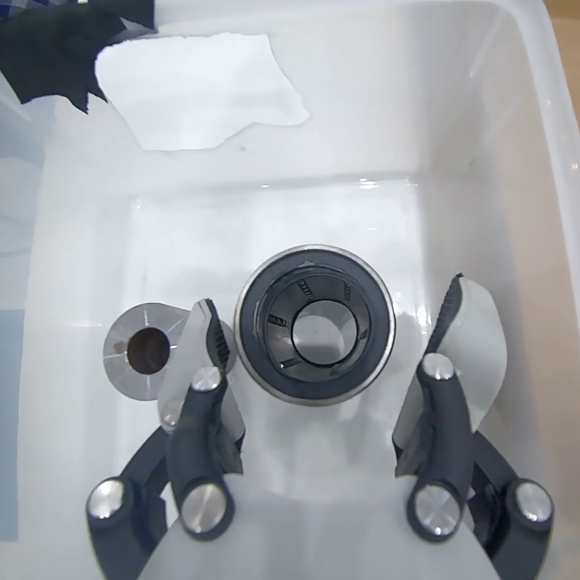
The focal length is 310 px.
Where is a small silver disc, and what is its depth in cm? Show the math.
Location: (139, 354)
Endpoints: (121, 392), (155, 303)
Size in the image = sqrt((155 - 121)**2 + (392 - 303)**2) = 95 px
Actual size ~ 3.6 cm
Depth = focal length * actual size / size in the image = 310 * 3.6 / 95 = 11.7 cm
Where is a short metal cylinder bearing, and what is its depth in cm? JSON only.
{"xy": [317, 332], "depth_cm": 16.8}
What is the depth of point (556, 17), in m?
0.194
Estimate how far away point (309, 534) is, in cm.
5.4
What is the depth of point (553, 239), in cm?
7.8
